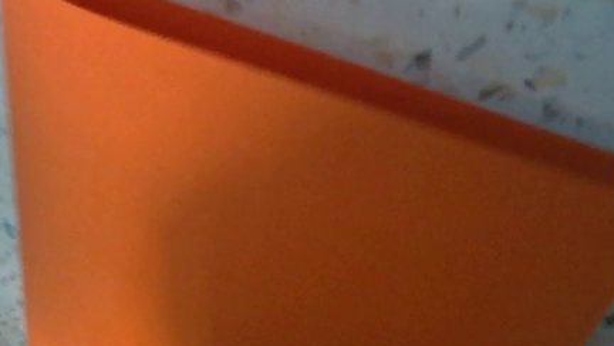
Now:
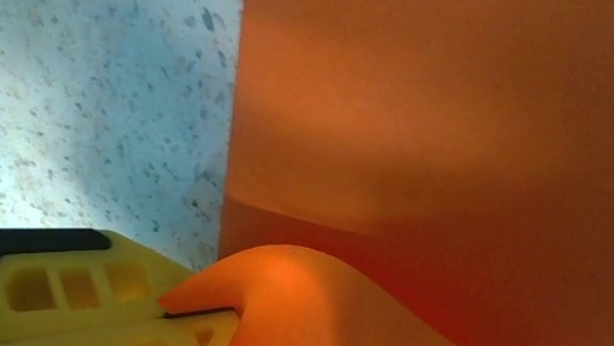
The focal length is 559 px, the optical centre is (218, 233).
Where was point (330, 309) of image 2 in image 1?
out of view
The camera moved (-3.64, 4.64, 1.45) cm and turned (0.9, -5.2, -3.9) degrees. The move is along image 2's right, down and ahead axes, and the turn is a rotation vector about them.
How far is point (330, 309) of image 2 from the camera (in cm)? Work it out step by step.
Same point in image 1: out of view, so can't triangulate
Depth ≈ 11.7 cm
